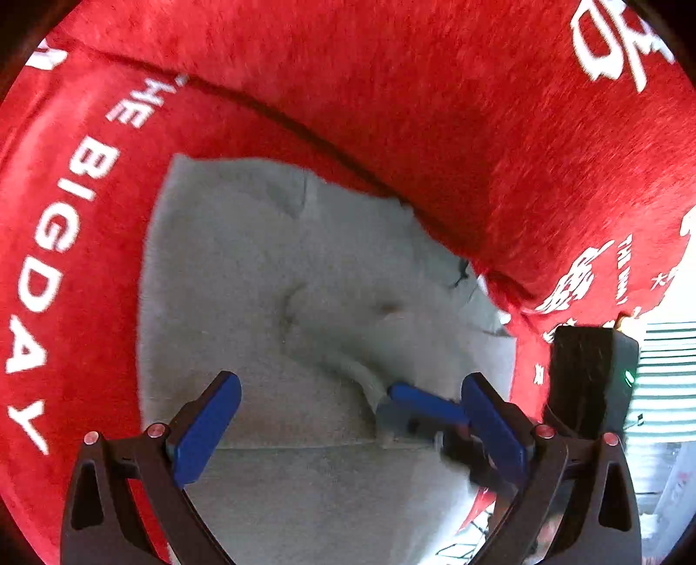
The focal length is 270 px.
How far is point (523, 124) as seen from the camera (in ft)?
0.388

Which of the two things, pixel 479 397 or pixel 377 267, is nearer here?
pixel 479 397

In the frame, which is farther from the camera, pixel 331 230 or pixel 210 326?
pixel 331 230

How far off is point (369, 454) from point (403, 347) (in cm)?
8.8

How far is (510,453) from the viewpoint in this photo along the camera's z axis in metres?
0.062

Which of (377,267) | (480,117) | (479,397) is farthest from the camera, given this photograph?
(377,267)

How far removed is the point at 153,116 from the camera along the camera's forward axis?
11.6 cm

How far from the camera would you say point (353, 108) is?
0.135 metres

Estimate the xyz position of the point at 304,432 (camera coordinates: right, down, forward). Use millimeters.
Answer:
(-26, 79, 140)

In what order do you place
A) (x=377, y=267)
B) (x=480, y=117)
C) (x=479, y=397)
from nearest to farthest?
(x=479, y=397), (x=480, y=117), (x=377, y=267)

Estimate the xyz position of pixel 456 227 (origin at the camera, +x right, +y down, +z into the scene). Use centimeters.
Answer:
(10.3, -6.6, 23.9)

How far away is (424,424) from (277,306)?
121 millimetres

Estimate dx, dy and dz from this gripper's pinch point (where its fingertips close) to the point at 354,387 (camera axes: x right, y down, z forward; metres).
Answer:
(0.004, 0.025, 0.038)

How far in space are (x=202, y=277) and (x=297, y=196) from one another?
8.2 cm

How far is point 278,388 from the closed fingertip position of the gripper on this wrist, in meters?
0.041

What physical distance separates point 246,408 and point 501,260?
0.283 m

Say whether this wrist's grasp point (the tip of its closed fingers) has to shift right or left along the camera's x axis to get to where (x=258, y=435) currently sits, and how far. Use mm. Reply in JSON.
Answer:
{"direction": "left", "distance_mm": 48}

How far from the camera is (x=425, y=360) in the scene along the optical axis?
0.225 meters

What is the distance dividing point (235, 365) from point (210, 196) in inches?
3.57

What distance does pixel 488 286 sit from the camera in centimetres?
37.0

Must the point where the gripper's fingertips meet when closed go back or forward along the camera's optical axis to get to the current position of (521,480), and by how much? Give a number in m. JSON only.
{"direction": "back", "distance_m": 0.079}

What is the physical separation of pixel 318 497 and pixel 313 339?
0.109 meters

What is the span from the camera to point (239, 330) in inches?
4.96

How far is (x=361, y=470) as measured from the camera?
0.166 m

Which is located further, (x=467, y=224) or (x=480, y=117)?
(x=467, y=224)

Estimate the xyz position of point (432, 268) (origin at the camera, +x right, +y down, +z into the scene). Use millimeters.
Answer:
(82, -27, 256)

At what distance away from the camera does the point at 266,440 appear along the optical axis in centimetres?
12.6
